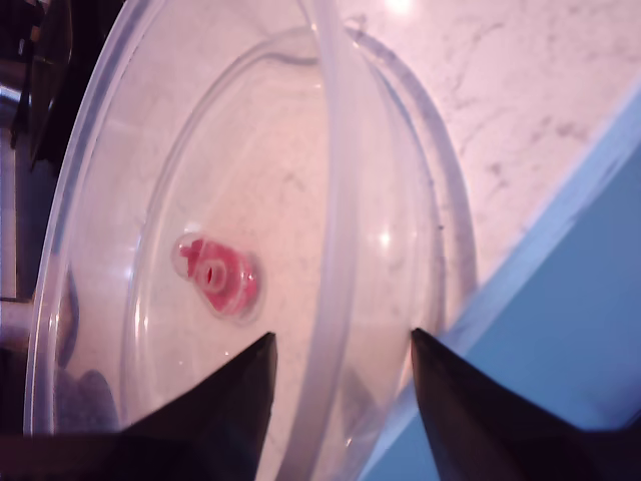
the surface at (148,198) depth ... 0.308 m
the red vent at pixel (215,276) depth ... 0.228 m
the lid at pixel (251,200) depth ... 0.219 m
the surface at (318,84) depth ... 0.195 m
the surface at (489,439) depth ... 0.081 m
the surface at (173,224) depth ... 0.280 m
